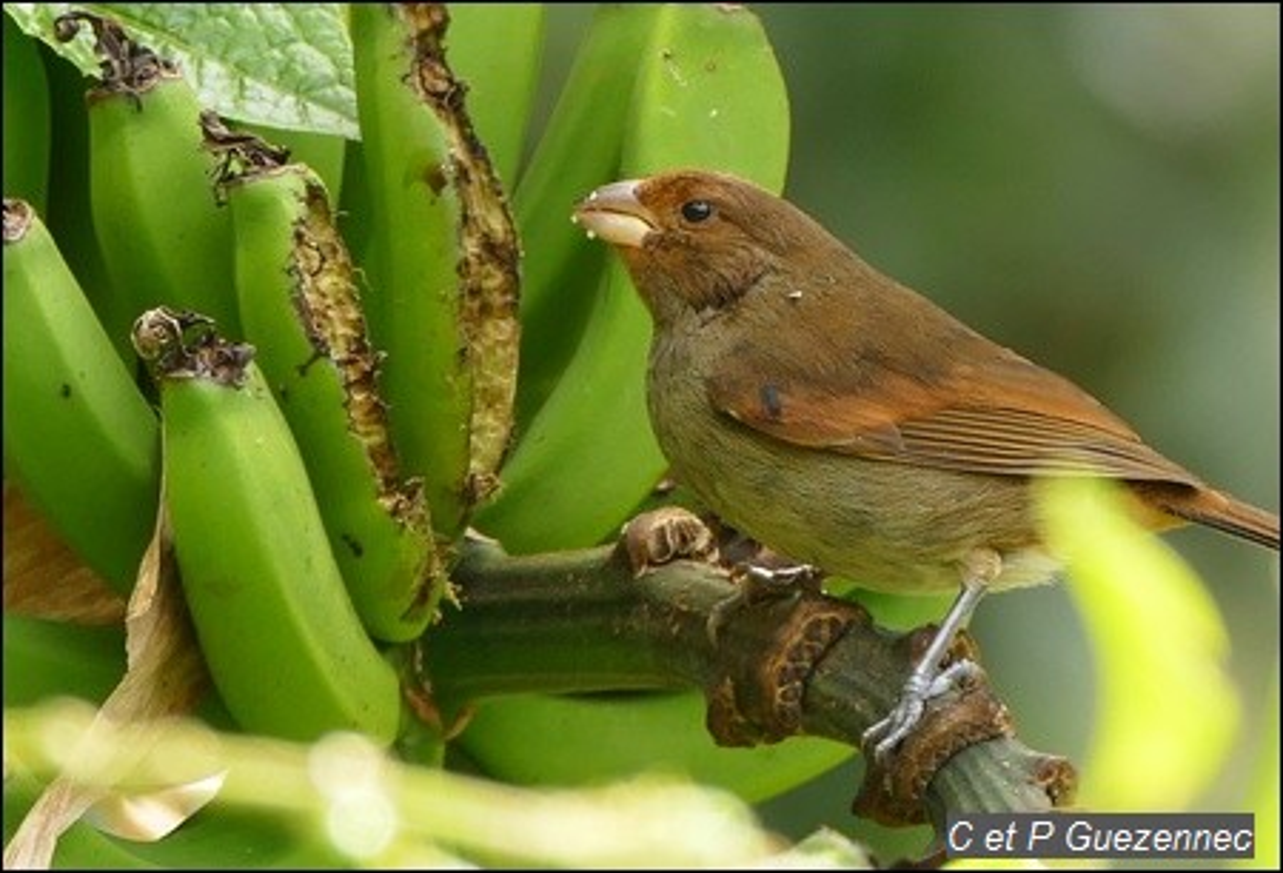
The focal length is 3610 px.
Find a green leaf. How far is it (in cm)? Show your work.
Position in the image: (1144, 654)
Endpoints: (1096, 480), (1184, 808)
Apparent size = √((1184 − 1096)² + (808 − 480)²) = 340 px
Real size ≈ 4.6 cm
Depth = focal length × real size / apparent size = 3610 × 4.6 / 340 = 48.8 cm
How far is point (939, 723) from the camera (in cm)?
72.4
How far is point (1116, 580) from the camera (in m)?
0.491
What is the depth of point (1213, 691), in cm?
48.7
